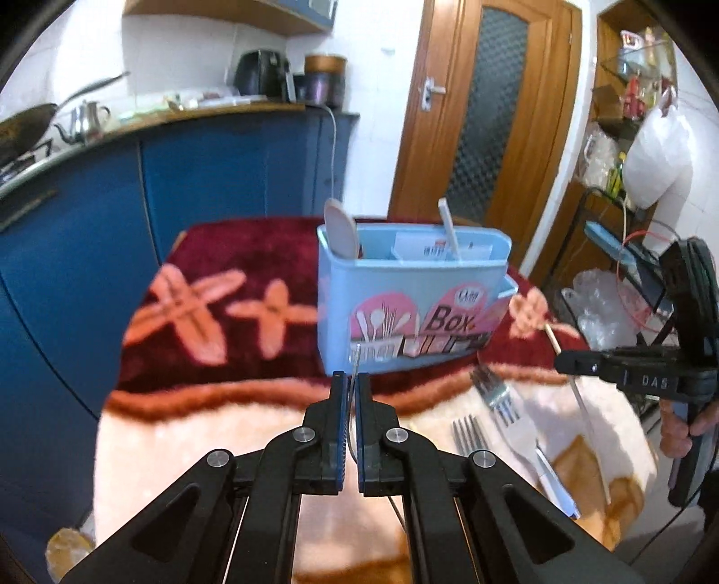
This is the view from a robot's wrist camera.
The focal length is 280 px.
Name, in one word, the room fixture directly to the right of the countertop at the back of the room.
Door
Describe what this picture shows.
A black gripper reaches towards a cloth-covered table holding a plastic utensil box and some forks, in a kitchen with a wooden door, while a hand holds another gripper-like device at the right.
Check which of the white stick at (448, 228) and the spoon at (340, 228) is farther from the camera.
The white stick
How much distance separates the camera from the table at (201, 431)?
Around 16.9 cm
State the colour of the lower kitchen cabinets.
The lower kitchen cabinets are blue.
What is the Euclidean distance between the table at (201, 431) and pixel (206, 249)?
Around 27.3 cm
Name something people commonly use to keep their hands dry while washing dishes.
Rubber gloves
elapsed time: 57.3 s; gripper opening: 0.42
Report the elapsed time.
57.3 s
